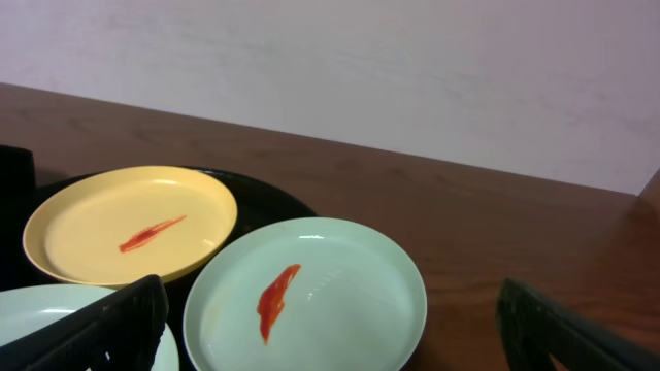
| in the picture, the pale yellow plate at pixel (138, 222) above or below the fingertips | above |
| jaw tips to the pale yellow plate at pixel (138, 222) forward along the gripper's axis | 0.22 metres |
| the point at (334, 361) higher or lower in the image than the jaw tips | lower |
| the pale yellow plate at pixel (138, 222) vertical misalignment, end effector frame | down: 0.11 metres |
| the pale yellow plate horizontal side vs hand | left |
